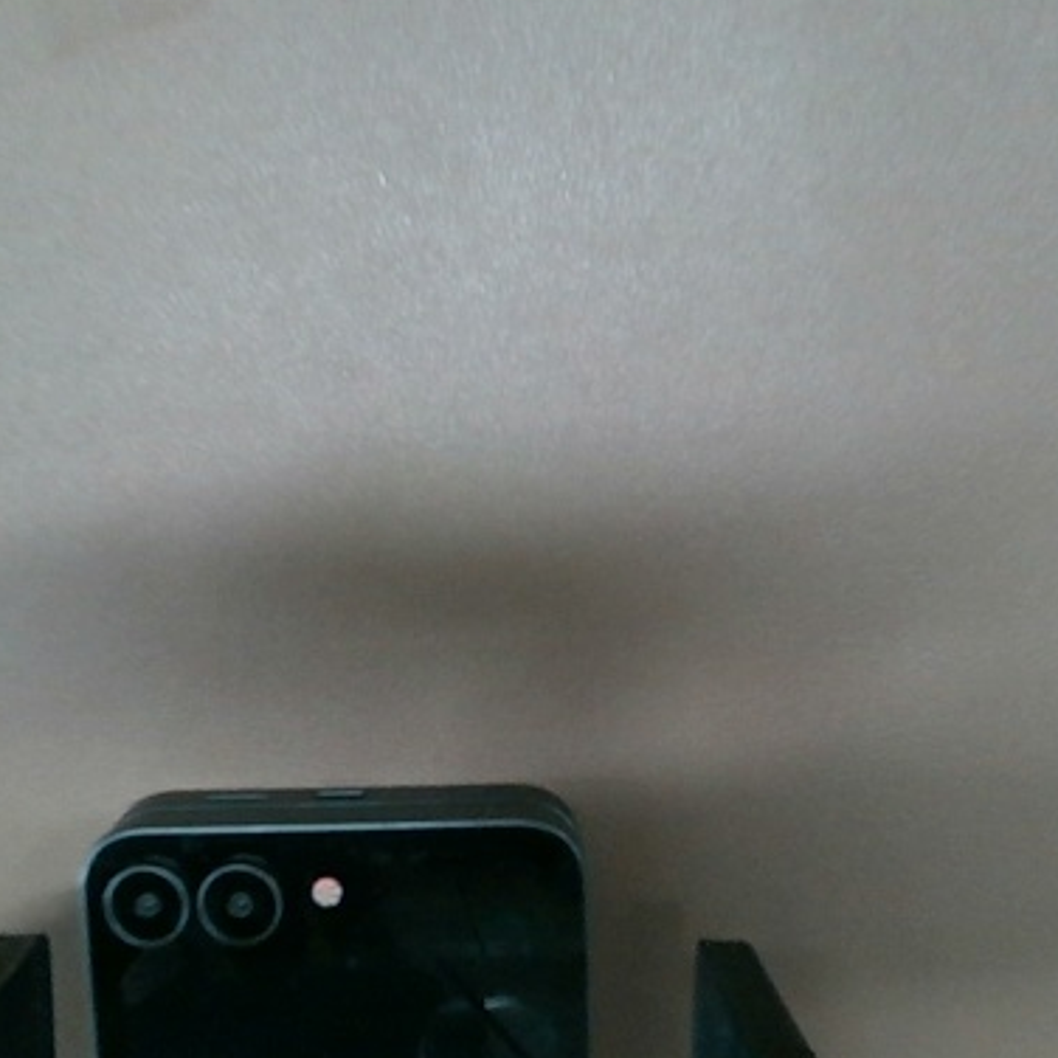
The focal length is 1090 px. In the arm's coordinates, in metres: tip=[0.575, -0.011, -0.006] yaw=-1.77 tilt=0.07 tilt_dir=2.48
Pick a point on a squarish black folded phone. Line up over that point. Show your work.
Squarish black folded phone: pixel (339, 994)
Where the gripper would land: (376, 964)
Offset right in the image ≈ -0.004 m
Offset up in the image ≈ 0.002 m
Image right, in the arm's axes = (cos(yaw), sin(yaw)) = (cos(-1.77), sin(-1.77)) = (-0.198, -0.980)
Image up, in the arm's axes = (-sin(yaw), cos(yaw)) = (0.980, -0.198)
Move = offset right * image right + offset up * image up = -0.004 * (-0.198, -0.980) + 0.002 * (0.980, -0.198) = (0.003, 0.004) m
Goal = tip + move = (0.575, -0.011) + (0.003, 0.004) = (0.578, -0.007) m
Length of the move = sqrt(0.003^2 + 0.004^2) = 0.005 m
Lined up before the move (within 0.02 m)? 0.005 < 0.02, so yes
